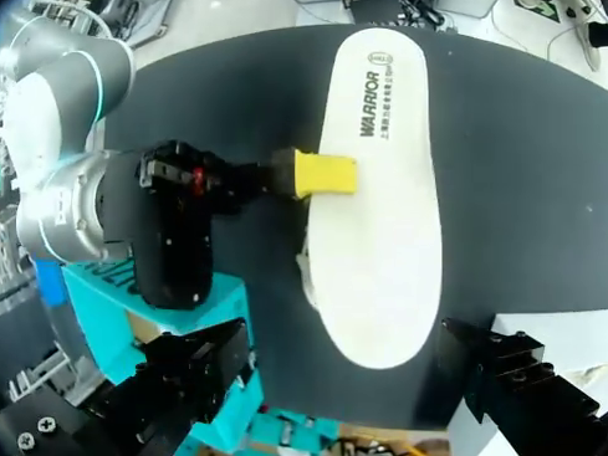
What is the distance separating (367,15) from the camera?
2.477ft

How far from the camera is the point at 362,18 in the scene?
2.518ft

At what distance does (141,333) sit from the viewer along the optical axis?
544 mm

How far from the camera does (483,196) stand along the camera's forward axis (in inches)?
10.54

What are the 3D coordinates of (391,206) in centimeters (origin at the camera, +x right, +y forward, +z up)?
(5.2, 15.1, 1.3)

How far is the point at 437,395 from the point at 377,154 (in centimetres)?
43.3

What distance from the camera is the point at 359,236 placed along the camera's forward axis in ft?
0.510

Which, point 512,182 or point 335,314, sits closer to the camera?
point 335,314

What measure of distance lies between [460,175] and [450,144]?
0.040 meters

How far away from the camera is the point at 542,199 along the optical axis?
238 mm

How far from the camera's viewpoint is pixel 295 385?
429 mm

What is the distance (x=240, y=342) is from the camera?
0.301 ft

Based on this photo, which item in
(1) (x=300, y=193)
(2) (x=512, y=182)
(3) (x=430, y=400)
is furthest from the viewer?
(3) (x=430, y=400)

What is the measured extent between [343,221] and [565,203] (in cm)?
33.7

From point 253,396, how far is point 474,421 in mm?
387

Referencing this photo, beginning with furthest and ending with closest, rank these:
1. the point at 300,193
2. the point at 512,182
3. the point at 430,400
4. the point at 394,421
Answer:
the point at 394,421 → the point at 430,400 → the point at 512,182 → the point at 300,193

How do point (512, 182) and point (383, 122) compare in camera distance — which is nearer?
point (383, 122)

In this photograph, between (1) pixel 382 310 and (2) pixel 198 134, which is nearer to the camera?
(1) pixel 382 310

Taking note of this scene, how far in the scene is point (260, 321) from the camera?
1.349 feet

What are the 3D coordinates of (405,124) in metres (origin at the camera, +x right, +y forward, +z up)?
(0.063, 0.149, 0.066)

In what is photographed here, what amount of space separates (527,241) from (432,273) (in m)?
0.243

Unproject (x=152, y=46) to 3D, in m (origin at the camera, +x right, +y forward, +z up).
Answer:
(-1.051, 1.199, 1.168)

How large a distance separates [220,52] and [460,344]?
1.478ft
